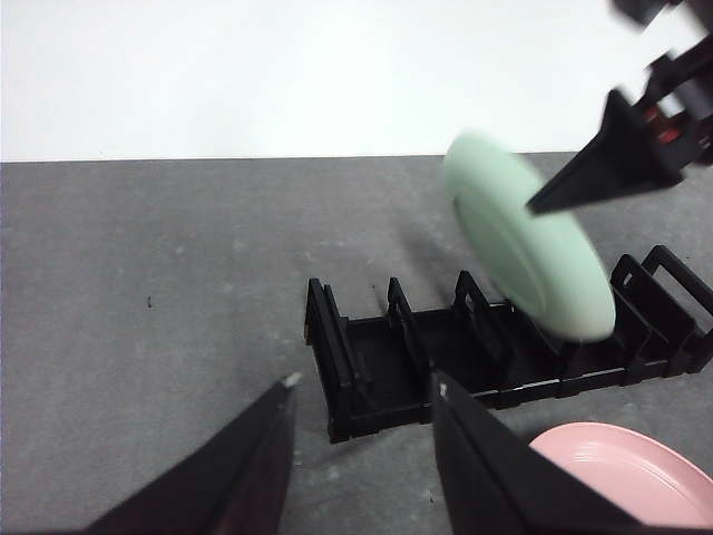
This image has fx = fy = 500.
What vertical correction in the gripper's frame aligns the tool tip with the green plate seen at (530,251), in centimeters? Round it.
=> 3 centimeters down.
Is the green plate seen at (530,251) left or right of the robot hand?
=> Right.
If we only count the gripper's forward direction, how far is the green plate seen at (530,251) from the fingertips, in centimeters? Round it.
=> 20 centimeters.
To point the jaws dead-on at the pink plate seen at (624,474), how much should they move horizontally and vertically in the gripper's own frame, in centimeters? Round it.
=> 22 centimeters right and 24 centimeters down.
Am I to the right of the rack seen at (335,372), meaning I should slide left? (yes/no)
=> Yes.
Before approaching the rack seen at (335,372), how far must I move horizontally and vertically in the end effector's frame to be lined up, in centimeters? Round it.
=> 2 centimeters left and 14 centimeters down.
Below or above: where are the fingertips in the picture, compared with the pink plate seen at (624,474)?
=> Above.
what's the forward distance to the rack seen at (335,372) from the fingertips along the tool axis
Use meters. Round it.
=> 0.23 meters.
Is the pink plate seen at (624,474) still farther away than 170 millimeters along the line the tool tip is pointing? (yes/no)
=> Yes.
